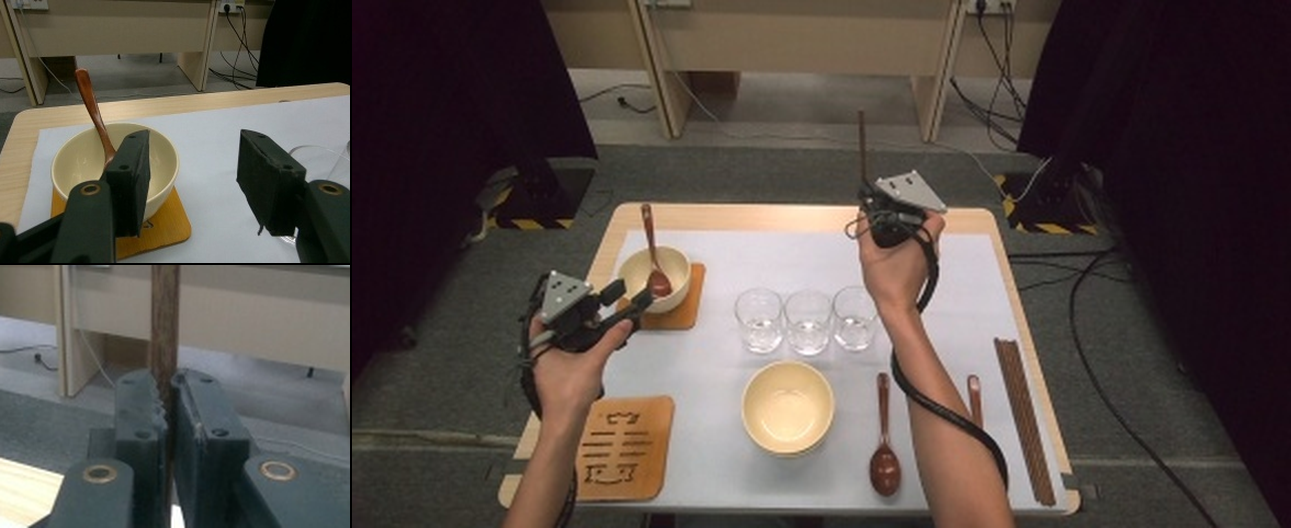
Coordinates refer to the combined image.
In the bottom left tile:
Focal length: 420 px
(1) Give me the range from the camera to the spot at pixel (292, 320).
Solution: ~146.5 centimeters.
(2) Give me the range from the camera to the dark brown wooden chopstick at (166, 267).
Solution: ~9.2 centimeters.
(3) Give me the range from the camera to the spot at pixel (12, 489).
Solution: ~42.9 centimeters.
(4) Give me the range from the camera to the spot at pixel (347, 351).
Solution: ~148.6 centimeters.
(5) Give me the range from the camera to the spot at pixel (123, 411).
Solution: ~8.6 centimeters.
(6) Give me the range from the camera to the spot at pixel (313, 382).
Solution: ~215.6 centimeters.
